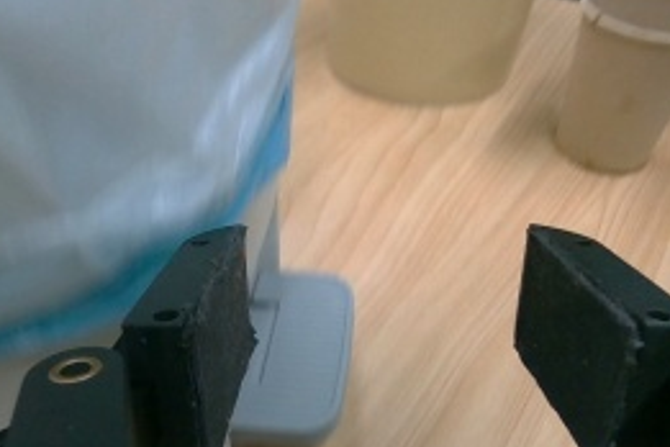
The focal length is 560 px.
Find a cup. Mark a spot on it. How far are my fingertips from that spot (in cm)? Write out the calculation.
Where the fingertips would meet: at (371, 261), depth ≈ 10.8 cm
Cup: at (424, 32), depth ≈ 33.3 cm
Forward = object depth - fingertip depth = 33.3 - 10.8 = 22.5 cm
Right of the fingertips ≈ 4.2 cm
Down from the fingertips ≈ -14.7 cm
Straight-line distance = √(forward² + right² + down²) = √(22.5² + 4.2² + (-14.7)²) = 27.2 cm
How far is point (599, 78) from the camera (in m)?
0.289
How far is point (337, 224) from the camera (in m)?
0.285
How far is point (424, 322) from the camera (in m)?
0.242
